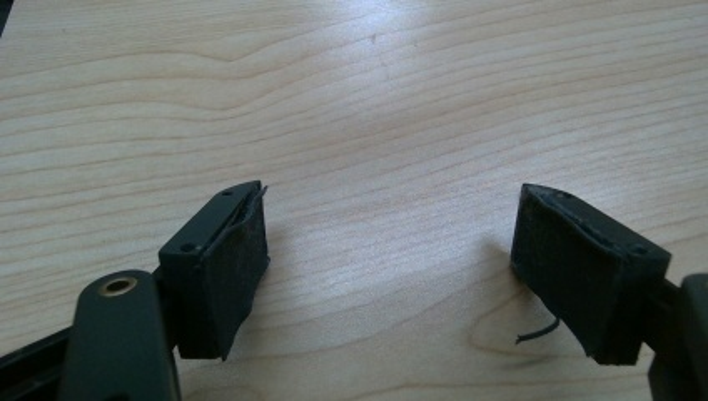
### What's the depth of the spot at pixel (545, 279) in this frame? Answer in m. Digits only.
0.080

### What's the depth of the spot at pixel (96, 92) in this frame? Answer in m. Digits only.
0.134

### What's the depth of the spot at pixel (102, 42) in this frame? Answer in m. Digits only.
0.146

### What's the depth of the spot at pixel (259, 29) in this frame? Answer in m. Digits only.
0.149

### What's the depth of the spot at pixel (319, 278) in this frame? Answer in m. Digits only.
0.104

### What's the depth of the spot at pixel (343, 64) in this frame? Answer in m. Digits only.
0.140

